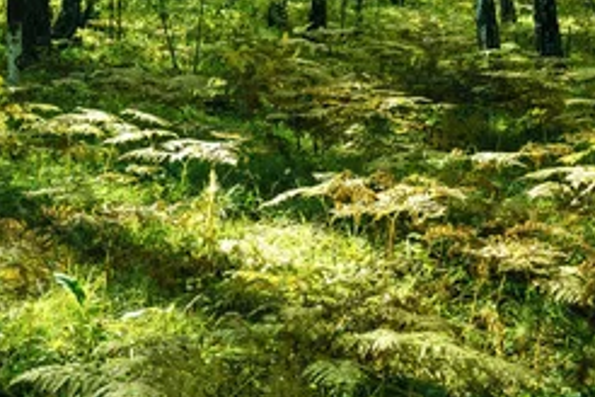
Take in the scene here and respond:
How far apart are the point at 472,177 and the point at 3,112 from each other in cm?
404

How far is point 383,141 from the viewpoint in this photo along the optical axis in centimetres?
713

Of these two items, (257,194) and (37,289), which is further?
(257,194)

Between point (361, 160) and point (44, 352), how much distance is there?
3812 millimetres

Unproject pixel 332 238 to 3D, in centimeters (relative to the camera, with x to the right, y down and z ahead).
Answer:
(23, 25, 546)

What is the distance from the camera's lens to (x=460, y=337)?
4.17 meters

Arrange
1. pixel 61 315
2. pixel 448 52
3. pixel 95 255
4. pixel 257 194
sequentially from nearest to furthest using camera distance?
pixel 61 315, pixel 95 255, pixel 257 194, pixel 448 52

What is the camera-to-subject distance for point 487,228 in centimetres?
510

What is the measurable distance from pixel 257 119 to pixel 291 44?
2968 mm

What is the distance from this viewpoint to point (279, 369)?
11.9ft

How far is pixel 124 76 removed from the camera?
8.63 metres

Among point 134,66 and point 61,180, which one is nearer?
point 61,180

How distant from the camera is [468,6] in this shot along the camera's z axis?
62.9 feet

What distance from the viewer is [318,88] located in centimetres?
814

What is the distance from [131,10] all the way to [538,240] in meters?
11.6

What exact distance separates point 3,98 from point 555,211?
4.85 meters

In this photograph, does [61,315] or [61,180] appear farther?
[61,180]

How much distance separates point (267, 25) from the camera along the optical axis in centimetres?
1463

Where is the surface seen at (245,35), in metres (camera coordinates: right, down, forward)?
(-0.80, -2.51, 12.84)

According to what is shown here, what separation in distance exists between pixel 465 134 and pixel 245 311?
3933mm

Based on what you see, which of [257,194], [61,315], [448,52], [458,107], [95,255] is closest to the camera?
[61,315]

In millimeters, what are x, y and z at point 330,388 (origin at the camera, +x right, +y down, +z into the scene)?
(146, 842, 3800)

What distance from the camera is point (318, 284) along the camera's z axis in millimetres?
4700
